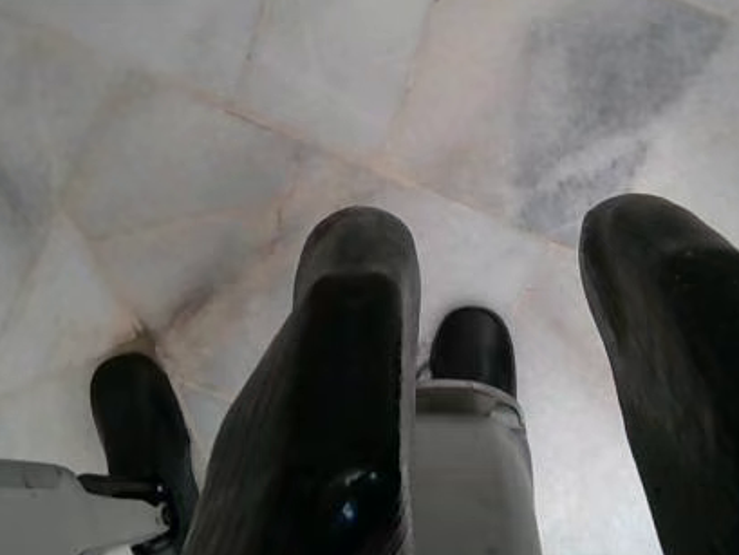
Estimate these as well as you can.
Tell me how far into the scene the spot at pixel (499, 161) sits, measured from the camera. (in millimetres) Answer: 632 mm.
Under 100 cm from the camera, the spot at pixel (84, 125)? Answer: Yes.
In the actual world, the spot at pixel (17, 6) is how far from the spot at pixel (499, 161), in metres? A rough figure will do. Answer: 0.48 m.
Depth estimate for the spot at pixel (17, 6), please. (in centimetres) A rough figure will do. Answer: 69 cm.
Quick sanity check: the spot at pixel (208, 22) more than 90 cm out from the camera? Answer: No.
